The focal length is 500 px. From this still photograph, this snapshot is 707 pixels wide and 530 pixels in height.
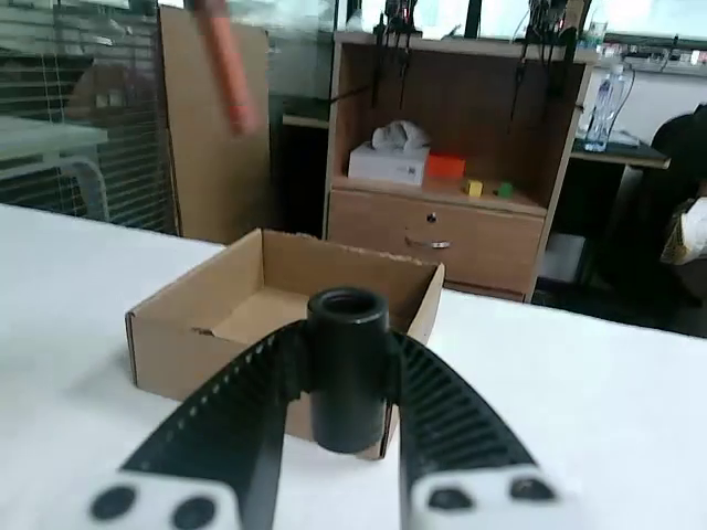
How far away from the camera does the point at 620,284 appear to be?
178.5cm

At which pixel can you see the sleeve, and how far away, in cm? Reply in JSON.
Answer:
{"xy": [346, 364], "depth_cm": 12.2}

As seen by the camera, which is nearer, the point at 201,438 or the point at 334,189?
the point at 201,438

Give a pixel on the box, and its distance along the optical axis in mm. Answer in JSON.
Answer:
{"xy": [166, 337], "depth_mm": 270}

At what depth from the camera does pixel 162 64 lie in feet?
3.410

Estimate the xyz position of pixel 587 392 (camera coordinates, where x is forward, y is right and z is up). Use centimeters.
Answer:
(33.5, 15.0, -8.5)

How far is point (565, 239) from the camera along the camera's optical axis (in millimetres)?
1868

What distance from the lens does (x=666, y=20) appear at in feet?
5.353

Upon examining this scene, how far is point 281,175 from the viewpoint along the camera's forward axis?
1630 mm

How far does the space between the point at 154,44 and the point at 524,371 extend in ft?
3.513

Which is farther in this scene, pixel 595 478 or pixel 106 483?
pixel 595 478

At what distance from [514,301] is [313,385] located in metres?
1.143

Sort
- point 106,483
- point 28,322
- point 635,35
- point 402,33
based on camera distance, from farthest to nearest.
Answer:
point 635,35 → point 402,33 → point 28,322 → point 106,483

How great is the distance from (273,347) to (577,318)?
380 mm

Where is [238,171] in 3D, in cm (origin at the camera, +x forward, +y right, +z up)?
(137.4, -34.5, 25.9)

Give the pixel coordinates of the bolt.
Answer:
(220, 60)

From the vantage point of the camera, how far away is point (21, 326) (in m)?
0.337

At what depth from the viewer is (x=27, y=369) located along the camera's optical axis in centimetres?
29.3

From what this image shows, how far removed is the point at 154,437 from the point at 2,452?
203 millimetres

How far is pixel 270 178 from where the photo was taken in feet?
5.129
